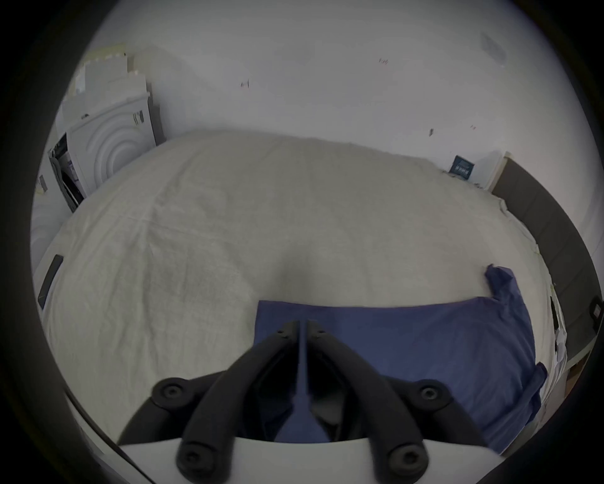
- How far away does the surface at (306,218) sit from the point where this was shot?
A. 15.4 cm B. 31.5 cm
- B
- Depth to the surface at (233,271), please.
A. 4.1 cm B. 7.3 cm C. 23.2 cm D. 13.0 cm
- C
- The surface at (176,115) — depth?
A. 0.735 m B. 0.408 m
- A
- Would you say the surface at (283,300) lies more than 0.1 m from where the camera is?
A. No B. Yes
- B
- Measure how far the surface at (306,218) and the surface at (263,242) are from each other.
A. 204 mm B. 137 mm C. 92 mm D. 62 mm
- C
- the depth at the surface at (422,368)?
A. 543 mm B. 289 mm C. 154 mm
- C
